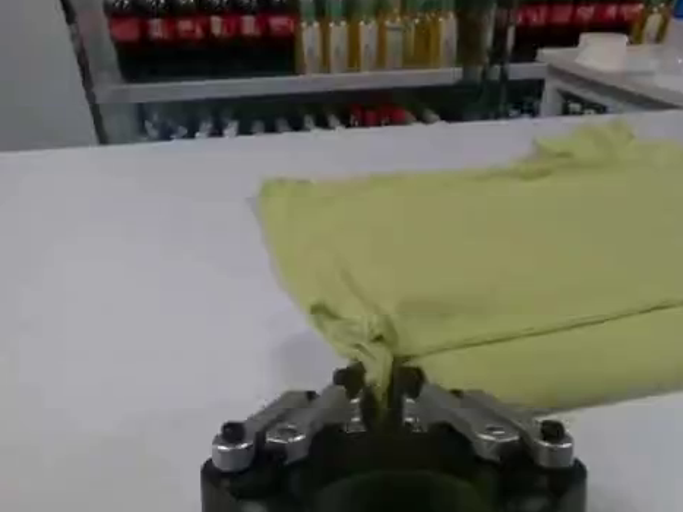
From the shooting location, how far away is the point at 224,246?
0.332m

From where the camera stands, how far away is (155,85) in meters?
1.236

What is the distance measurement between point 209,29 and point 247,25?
92 mm

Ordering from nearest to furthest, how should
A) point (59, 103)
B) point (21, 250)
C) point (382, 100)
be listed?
point (21, 250) → point (382, 100) → point (59, 103)

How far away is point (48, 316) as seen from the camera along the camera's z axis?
27.3cm

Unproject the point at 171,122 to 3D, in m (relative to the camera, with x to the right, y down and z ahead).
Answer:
(-0.453, -0.357, 1.297)

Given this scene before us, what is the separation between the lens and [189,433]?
203 mm

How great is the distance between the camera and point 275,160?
46.3 centimetres

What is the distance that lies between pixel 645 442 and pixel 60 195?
441mm

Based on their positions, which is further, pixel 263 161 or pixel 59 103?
pixel 59 103

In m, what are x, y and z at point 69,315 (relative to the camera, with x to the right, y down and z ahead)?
(-0.154, 0.034, 0.273)

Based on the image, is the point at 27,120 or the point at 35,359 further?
the point at 27,120

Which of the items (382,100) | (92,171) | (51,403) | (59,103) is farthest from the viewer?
(59,103)

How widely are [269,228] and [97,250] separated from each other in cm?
11.8

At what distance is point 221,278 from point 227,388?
0.303 feet

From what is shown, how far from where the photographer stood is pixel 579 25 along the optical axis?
131.2 cm

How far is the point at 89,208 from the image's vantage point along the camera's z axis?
1.277ft

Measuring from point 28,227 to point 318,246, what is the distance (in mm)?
223

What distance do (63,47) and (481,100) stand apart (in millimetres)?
1369

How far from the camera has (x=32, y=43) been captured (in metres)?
1.594

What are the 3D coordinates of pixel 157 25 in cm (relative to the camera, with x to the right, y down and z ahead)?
(-43.5, -54.5, 114.7)

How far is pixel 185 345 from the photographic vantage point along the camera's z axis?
249mm

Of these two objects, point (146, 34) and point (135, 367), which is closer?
point (135, 367)
